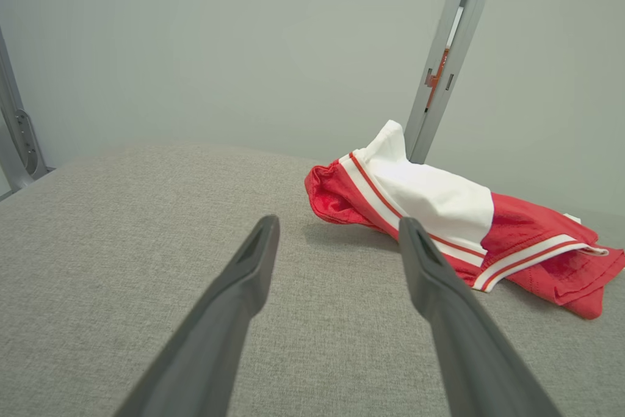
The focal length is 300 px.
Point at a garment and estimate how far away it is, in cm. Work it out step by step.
Pixel: (502, 237)
Endpoints: (338, 159), (602, 299)
Apparent size = sqrt((602 - 338)**2 + (299 - 159)**2) = 299 px
Real size ~ 27.6 cm
Depth = focal length * real size / apparent size = 300 * 27.6 / 299 = 27.7 cm
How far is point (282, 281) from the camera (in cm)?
23.6
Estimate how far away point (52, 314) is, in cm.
18.7
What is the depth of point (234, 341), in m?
0.070
